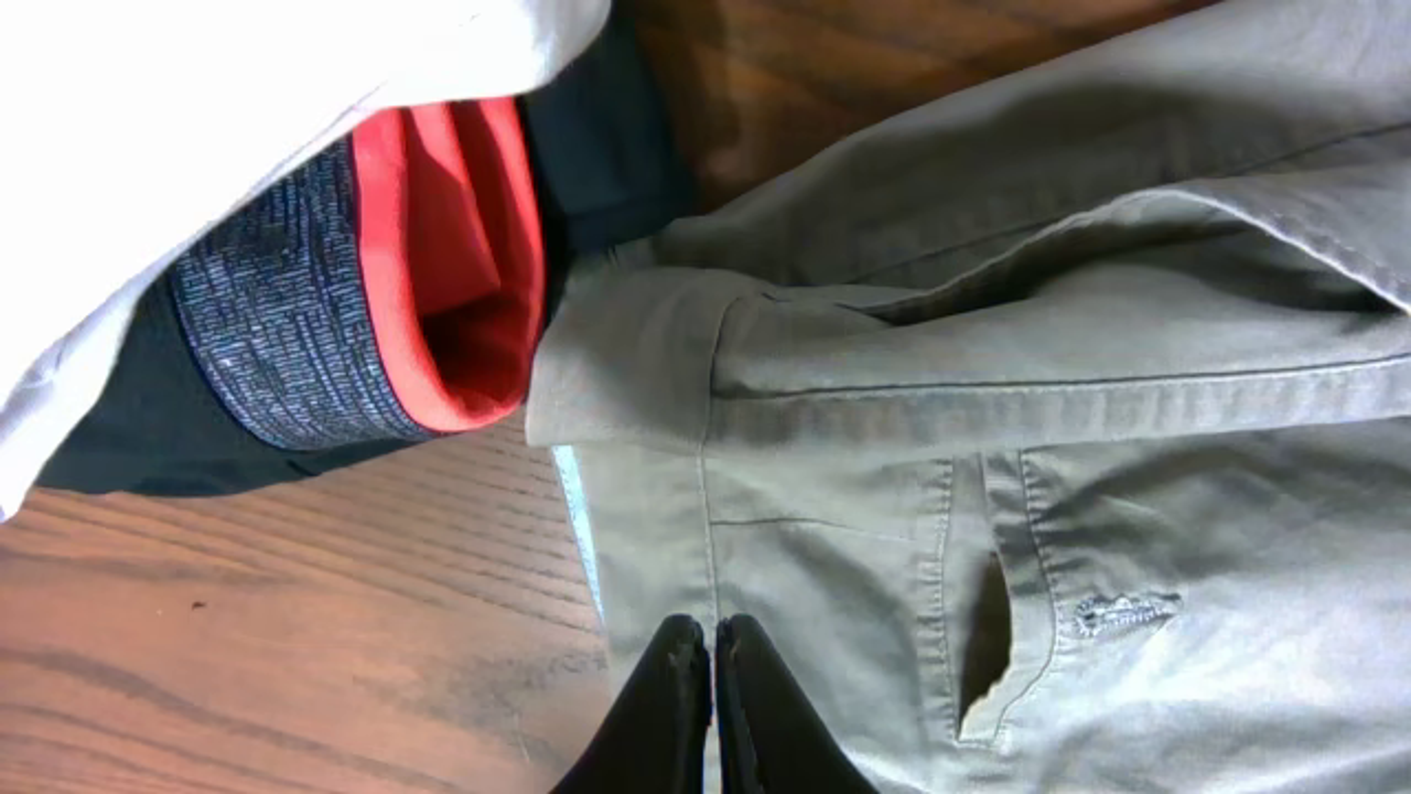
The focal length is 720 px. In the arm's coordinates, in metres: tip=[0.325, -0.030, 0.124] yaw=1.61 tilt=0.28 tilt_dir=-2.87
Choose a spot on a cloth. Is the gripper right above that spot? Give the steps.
Cloth: pixel (1021, 345)
Where the gripper would land: (736, 430)
Offset right in the image ≈ 0.080 m
Offset up in the image ≈ 0.029 m
Image right, in the arm's axes = (cos(yaw), sin(yaw)) = (cos(1.61), sin(1.61)) = (-0.039, 0.999)
Image up, in the arm's axes = (-sin(yaw), cos(yaw)) = (-0.999, -0.039)
Move = offset right · image right + offset up · image up = 0.080 · (-0.039, 0.999) + 0.029 · (-0.999, -0.039) = (-0.032, 0.079) m
Target = tip + move = (0.325, -0.030) + (-0.032, 0.079) = (0.293, 0.049) m
Length of the move = √((-0.032)² + 0.079²) = 0.085 m
Lined up (within 0.02 m)? 0.085 ≥ 0.02, so no
